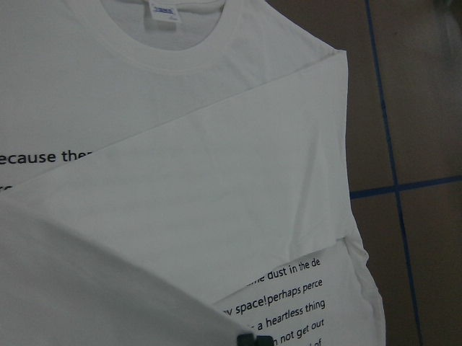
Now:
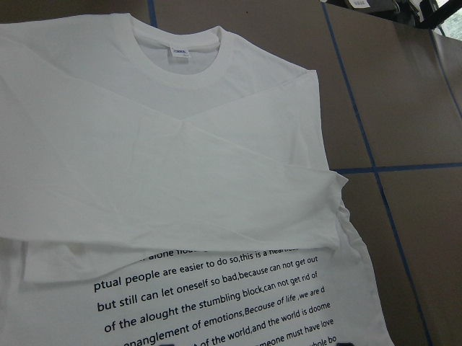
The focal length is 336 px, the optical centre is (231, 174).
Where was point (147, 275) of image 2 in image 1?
out of view
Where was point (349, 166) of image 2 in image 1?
[369, 186]
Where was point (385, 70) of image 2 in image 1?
[420, 54]
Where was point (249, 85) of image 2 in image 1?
[260, 70]
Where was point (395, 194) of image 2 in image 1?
[413, 219]
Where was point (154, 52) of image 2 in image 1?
[121, 9]
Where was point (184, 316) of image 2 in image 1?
out of view
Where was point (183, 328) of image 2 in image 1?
out of view
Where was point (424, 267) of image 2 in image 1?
[432, 306]
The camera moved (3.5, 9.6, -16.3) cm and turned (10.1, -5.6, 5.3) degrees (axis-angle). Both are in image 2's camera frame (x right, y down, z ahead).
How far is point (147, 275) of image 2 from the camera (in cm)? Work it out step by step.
Match in image 1: out of view, so can't triangulate
Estimated depth ~ 39.5 cm
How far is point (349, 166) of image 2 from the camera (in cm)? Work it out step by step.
Match in image 1: (369, 186)
Lens distortion: small
Without the rotation = (369, 186) rotated by (-10.1, 5.6, -5.3) degrees = (416, 233)
Shift in x = 416 - 349 = 67 px
Pixels from centre = 416 - 231 = 185 px
Depth = (focal length * move right - pixels from centre * move ahead) / shift = (336 * 3.5 - 185 * (-16.3)) / 67 = (1176 - (-3015.5)) / 67 = 4191.5 / 67 = 62.6 cm
